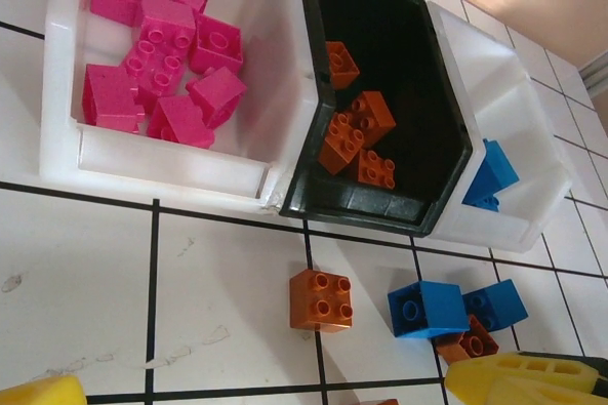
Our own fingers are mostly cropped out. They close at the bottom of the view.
Q1. What's the vertical misalignment between the gripper heading and the black container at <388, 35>, seen in the wrist cam? Measure in inches. No need to be exact. Write numbers in words.
A1. Up: three inches.

Q2. How far must the end effector move forward until its tips are level with the blue brick at <427, 310>? Measure in inches. No need to be exact. Write numbers in words.
A2. Six inches.

Q3. In which direction and by how much should the end effector translate sideways to align with the blue brick at <427, 310>? Measure in inches. No need to be exact. Write numbers in words.
A3. Right: four inches.

Q4. In image space from the wrist cam, does the gripper go up or down toward the orange-brown brick at <345, 140>?
A4. Up.

Q5. I need the approach-axis distance from the fingertips to the orange-brown brick at <345, 140>. Measure in inches. No need to be exact. Write numbers in words.
A5. Nine inches.

Q6. does the gripper need to shift right to line up with the black container
Write 1 for yes and 0 for no.
A6. 1

Q7. My fingers vs the orange-brown brick at <345, 140>: how far apart, left to right? Measure in inches. No need to be exact. Write numbers in words.
A7. Right: two inches.

Q8. Is the orange lego at <319, 294> less than 10 inches from the gripper's fingertips? Write 1 for yes and 0 for no.
A8. 1

